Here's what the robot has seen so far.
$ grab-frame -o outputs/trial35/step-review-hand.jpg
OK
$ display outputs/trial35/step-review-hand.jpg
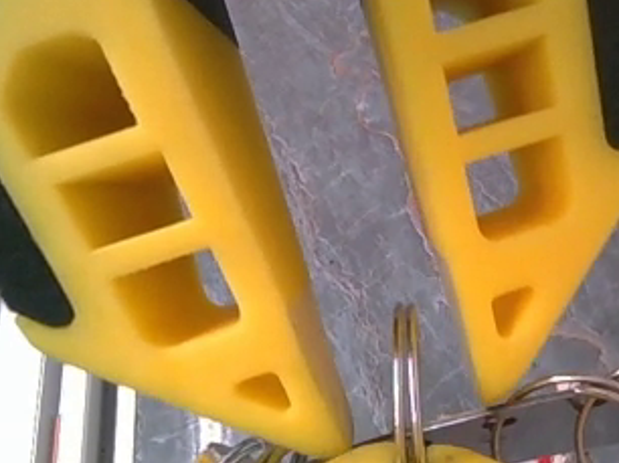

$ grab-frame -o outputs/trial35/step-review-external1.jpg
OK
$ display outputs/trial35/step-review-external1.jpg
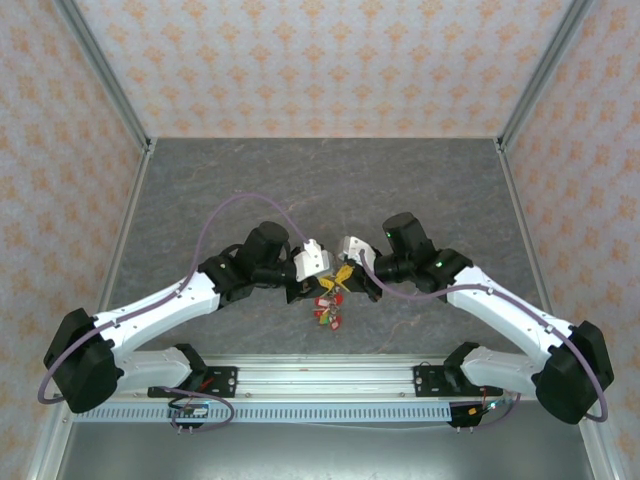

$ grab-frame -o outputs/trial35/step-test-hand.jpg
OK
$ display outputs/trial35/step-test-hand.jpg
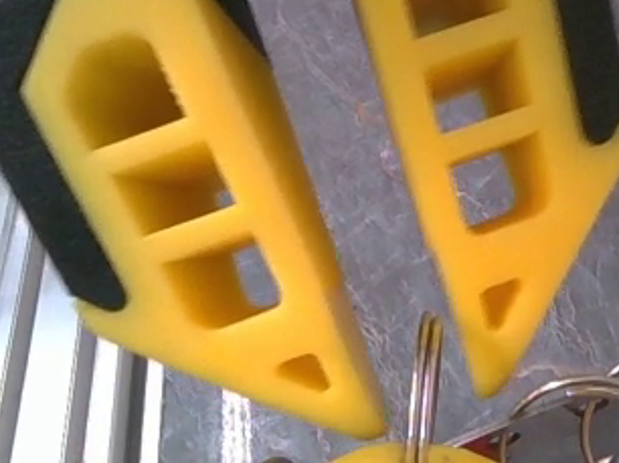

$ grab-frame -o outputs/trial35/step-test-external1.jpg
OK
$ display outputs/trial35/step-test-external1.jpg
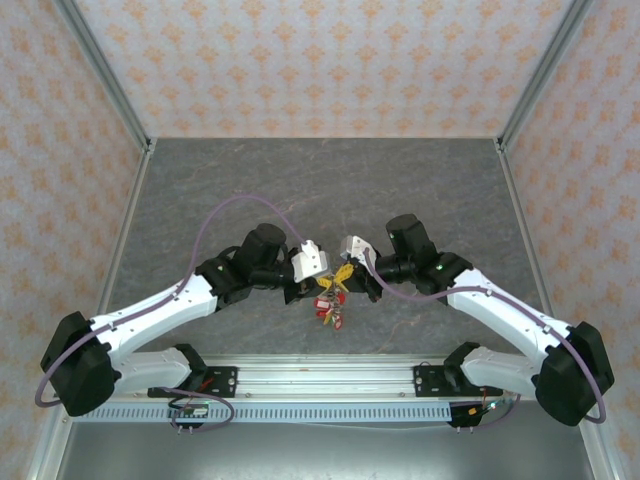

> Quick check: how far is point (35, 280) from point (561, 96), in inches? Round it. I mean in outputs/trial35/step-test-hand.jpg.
approx 12 in
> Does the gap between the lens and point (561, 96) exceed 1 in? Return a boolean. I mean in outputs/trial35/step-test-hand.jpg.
true
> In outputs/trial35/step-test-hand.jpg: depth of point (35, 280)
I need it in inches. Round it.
Approximately 14 in.
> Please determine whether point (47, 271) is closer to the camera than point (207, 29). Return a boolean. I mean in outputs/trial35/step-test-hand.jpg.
false
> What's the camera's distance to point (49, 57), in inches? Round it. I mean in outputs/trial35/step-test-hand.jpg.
It's 3 in away.
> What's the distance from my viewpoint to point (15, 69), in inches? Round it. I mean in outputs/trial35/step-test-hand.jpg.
It's roughly 3 in from the lens.
